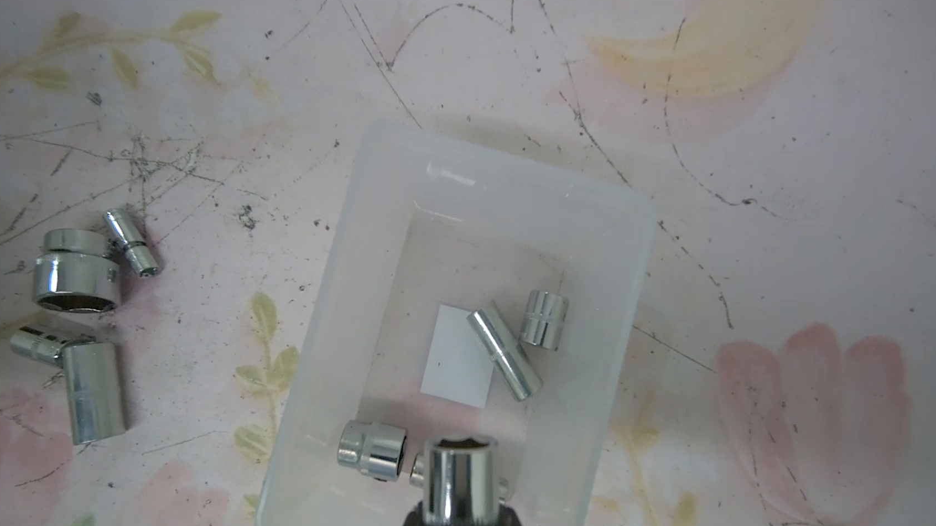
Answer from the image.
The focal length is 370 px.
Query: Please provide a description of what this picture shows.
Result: The picture shows a translucent plastic container holding several metal sockets and a small white rectangle, set on a scuffed, pastel-patterned surface with more metal sockets lying to its left.
Query: Tell me the distance from the viewpoint to the long slim socket @ column 504, row 347. Round it.
Result: 7 in
Query: The short socket @ column 545, row 317 and the shiny steel socket @ column 459, row 480: which is further from the camera?
Result: The short socket
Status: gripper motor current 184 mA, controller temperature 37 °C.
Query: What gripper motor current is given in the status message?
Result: The reported gripper motor current is 184 mA.
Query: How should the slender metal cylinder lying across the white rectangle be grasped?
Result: It should be gripped across its narrow width near the middle, with the jaws closing on its long sides.
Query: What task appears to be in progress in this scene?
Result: Metal sockets appear to be being moved into or out of a plastic container.
